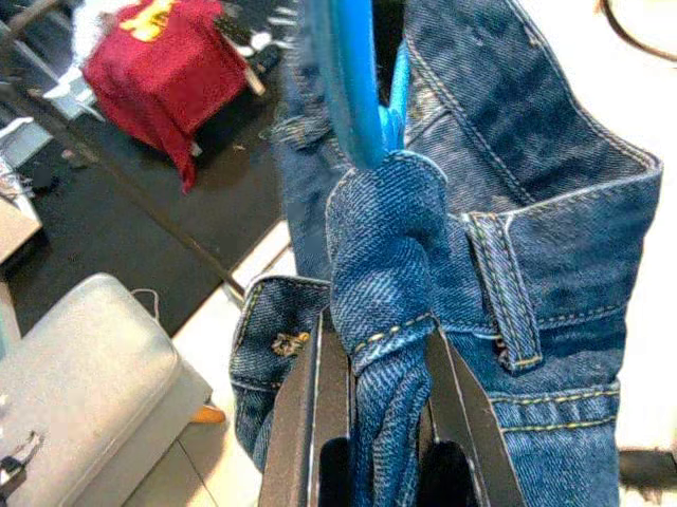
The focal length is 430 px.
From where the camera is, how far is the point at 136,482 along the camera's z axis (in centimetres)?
91.6

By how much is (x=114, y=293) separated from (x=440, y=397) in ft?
3.852

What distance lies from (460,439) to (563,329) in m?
0.075

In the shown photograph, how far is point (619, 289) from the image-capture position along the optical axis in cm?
12.8

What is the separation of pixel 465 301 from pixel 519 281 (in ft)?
0.061

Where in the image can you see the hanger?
(344, 74)

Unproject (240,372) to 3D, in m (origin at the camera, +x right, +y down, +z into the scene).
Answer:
(-0.028, 0.033, 0.118)

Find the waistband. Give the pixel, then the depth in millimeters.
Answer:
(381, 350), 75 millimeters

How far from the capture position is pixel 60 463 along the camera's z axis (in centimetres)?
82.2

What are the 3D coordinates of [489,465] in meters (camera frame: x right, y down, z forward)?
(0.023, 0.033, 0.066)

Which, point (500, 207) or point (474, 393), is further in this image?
point (500, 207)

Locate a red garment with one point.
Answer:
(170, 63)

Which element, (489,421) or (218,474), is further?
(218,474)

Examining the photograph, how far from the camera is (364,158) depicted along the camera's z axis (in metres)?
0.081

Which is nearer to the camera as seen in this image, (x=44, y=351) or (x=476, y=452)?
(x=476, y=452)

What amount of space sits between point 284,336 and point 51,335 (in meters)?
1.205

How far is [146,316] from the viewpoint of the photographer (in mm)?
1010

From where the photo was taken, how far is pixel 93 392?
35.21 inches

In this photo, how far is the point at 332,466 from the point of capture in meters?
0.065

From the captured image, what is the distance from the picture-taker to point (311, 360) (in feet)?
0.258
